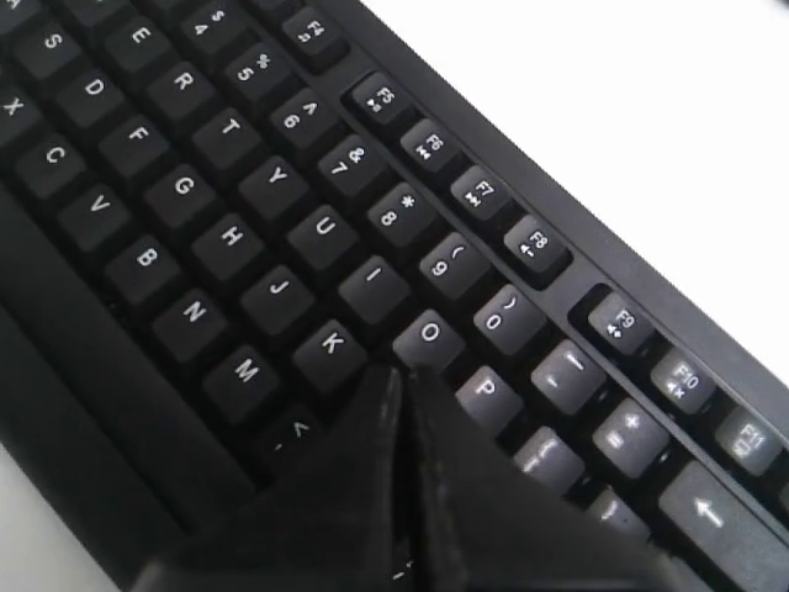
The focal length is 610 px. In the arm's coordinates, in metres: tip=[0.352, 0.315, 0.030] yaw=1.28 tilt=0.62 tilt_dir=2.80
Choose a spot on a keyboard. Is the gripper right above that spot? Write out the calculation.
Keyboard: at (255, 206)
Spot straight below the gripper: (394, 440)
Error right in the image ~ -0.037 m
Error up in the image ~ 0.057 m
Image right, in the arm's axes = (cos(yaw), sin(yaw)) = (cos(1.28), sin(1.28)) = (0.287, 0.958)
Image up, in the arm's axes = (-sin(yaw), cos(yaw)) = (-0.958, 0.287)
Move = error right * image right + error up * image up = -0.037 * (0.287, 0.958) + 0.057 * (-0.958, 0.287) = (-0.065, -0.019) m
New position = tip + move = (0.352, 0.315) + (-0.065, -0.019) = (0.287, 0.296) m
Distance to move = sqrt((-0.065)**2 + (-0.019)**2) = 0.068 m
Lined up (within 0.02 m)? 0.068 >= 0.02, so no
